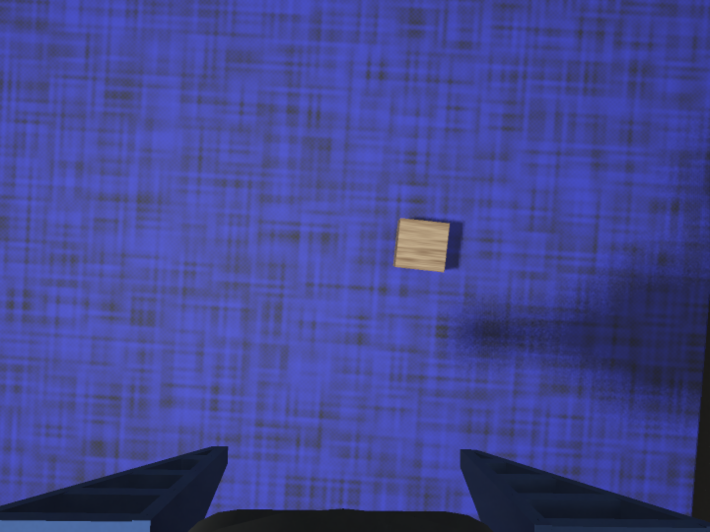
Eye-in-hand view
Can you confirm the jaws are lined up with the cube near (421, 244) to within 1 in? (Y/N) N
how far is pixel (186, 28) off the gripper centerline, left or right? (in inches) 4.1 in to the left
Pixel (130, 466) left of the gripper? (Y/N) Y
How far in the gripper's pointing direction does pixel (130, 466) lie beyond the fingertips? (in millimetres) About 223 mm
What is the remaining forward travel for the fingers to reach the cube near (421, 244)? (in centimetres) About 18.5 cm
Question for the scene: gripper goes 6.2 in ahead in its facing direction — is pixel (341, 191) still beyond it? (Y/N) Y
